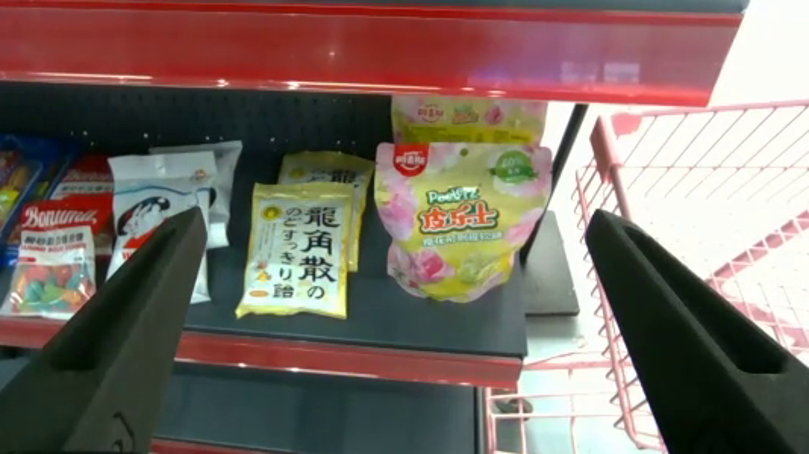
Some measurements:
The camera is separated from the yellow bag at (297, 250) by 624 millimeters.
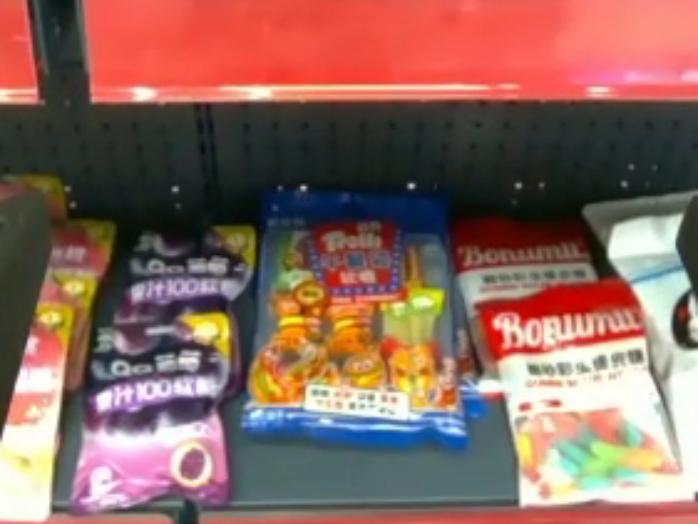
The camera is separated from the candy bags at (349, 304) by 630 millimeters.
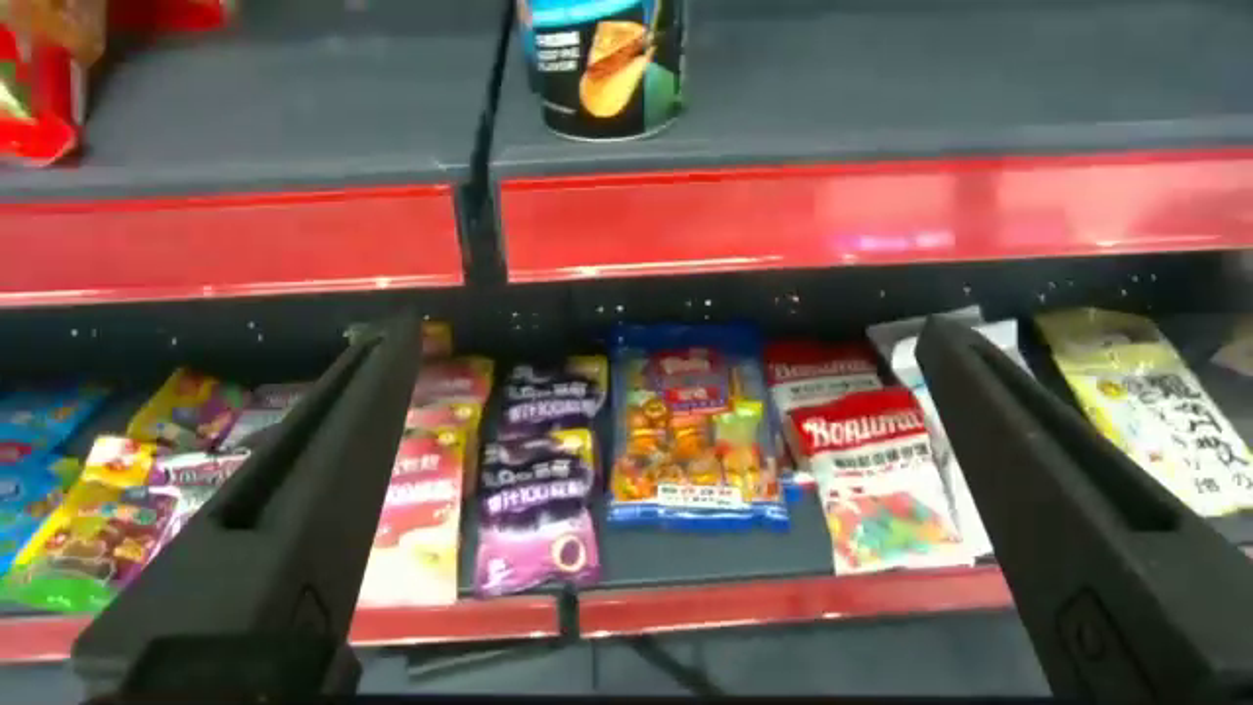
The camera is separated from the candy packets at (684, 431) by 607 millimeters.
